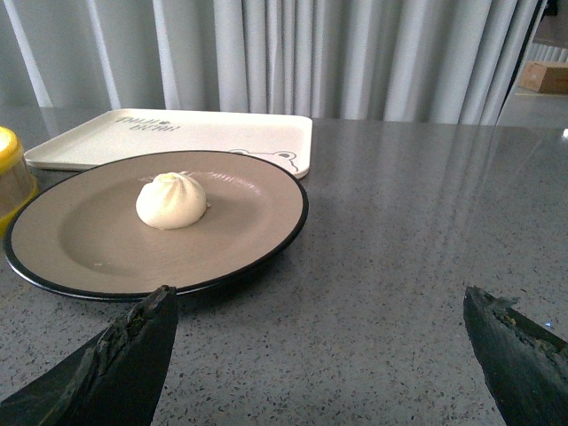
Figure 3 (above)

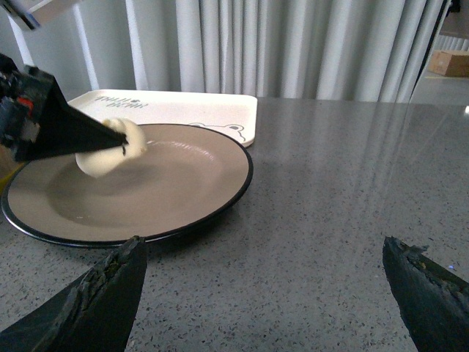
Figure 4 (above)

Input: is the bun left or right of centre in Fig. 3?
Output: left
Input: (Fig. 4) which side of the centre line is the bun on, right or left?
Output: left
